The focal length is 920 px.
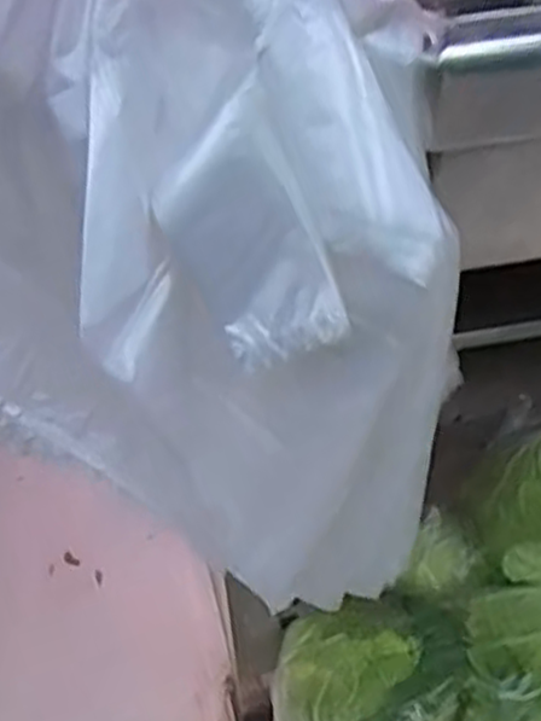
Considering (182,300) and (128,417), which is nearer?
(182,300)

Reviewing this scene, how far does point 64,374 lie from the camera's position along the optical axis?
0.593m

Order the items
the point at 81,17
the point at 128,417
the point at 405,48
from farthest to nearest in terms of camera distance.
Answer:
the point at 128,417, the point at 81,17, the point at 405,48

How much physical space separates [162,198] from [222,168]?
0.030 m

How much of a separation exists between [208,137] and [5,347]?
273 millimetres

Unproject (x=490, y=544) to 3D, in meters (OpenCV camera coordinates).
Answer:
(0.217, 0.182, 0.898)

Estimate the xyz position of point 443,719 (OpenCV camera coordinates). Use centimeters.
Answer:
(15.0, 30.9, 76.6)

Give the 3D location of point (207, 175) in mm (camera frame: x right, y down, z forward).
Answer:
(-27, -78, 412)

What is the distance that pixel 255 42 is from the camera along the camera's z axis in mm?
401

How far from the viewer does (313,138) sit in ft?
1.316

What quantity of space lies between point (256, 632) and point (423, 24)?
67.4cm

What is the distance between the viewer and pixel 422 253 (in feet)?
1.342

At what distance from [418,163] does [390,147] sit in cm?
1.5

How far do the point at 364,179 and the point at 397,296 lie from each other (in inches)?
2.16

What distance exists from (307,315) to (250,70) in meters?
0.104

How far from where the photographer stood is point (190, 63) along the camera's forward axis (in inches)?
16.05

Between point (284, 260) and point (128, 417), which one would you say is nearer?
point (284, 260)

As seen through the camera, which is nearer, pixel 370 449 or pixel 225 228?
pixel 225 228

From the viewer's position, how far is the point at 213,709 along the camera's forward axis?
105.8 centimetres

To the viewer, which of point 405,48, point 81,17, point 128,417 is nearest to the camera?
point 405,48

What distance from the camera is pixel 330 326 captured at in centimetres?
41.4

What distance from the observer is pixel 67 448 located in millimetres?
633

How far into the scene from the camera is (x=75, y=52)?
43.8 cm
